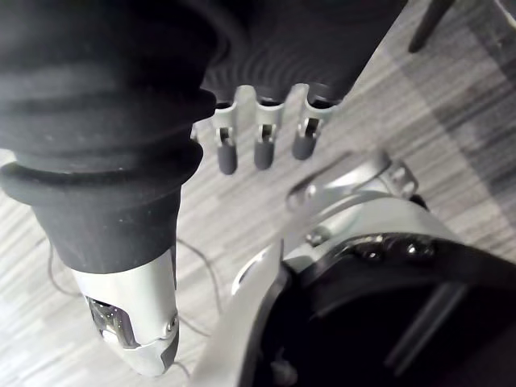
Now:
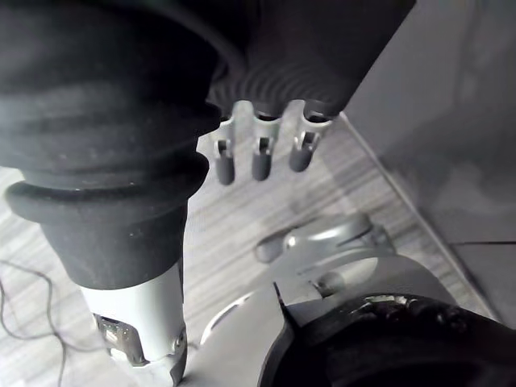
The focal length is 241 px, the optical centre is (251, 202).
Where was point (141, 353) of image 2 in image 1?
on the gripper
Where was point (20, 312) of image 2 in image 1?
hidden
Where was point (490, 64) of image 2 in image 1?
out of view
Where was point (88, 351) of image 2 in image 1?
hidden
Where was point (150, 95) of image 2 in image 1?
on the gripper
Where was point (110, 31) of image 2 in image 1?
on the gripper
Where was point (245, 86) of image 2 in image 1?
on the gripper
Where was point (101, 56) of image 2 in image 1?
on the gripper
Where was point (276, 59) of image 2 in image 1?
on the gripper
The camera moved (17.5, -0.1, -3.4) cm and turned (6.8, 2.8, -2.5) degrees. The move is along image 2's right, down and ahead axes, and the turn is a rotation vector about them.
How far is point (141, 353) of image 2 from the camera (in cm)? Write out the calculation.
Match in image 1: it moves with the camera, so can't triangulate
Depth by eye ≈ 8.7 cm
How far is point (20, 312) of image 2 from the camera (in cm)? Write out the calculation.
Match in image 1: hidden, so can't triangulate
Depth by eye ≈ 70.2 cm
